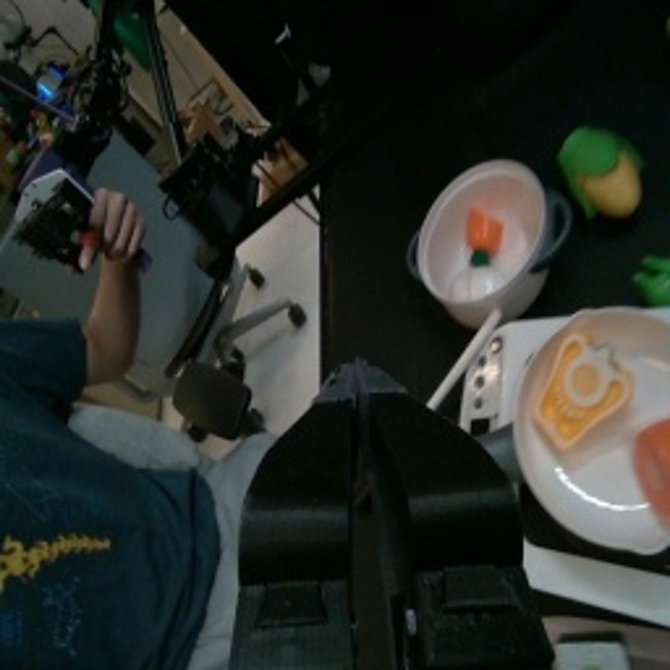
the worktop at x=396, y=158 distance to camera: 63.8 cm.
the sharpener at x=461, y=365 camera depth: 38.0 cm.
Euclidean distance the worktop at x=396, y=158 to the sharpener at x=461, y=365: 34.3 cm.
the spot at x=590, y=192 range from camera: 37.8 cm.
